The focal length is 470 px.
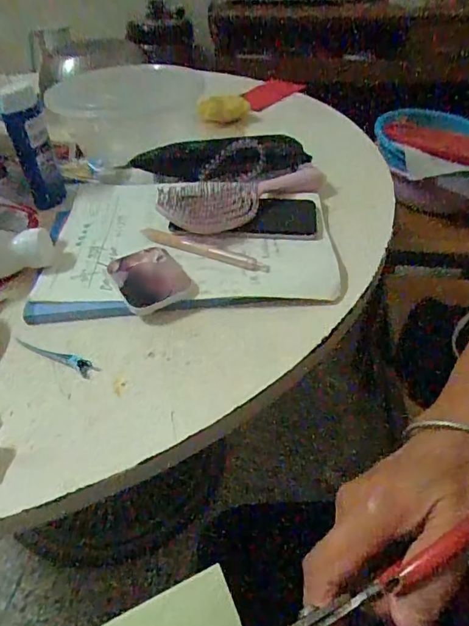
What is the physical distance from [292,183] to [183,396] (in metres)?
0.304

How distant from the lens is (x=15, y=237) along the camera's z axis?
461 mm

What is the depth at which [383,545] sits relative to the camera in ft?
0.801

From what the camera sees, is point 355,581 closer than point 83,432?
Yes

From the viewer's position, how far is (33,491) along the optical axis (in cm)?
31.4

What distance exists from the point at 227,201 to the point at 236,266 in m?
0.091

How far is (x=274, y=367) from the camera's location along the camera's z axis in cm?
39.1

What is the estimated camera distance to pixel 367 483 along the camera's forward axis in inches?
11.03

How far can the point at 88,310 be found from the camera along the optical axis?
43.6cm

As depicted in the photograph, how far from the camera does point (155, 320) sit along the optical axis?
0.426 m

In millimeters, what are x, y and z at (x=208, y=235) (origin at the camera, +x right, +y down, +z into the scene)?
(-27, -79, 486)

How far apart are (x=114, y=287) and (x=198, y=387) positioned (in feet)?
0.443

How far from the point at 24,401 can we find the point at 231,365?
0.166 m

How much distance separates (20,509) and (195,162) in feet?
1.426

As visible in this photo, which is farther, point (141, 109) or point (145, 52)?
point (141, 109)

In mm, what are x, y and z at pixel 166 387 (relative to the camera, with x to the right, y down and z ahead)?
(-55, 59, 381)

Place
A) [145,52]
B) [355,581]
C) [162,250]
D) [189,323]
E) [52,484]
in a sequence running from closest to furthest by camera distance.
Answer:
[355,581] < [52,484] < [189,323] < [162,250] < [145,52]

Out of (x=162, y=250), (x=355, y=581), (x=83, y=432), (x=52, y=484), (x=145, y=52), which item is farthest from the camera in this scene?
(x=145, y=52)

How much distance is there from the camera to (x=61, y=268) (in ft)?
1.562

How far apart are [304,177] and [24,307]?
34.4cm

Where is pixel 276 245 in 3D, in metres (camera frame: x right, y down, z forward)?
(0.044, -0.069, 0.489)

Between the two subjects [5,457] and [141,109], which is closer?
[5,457]

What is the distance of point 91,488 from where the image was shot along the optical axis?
1.041 ft
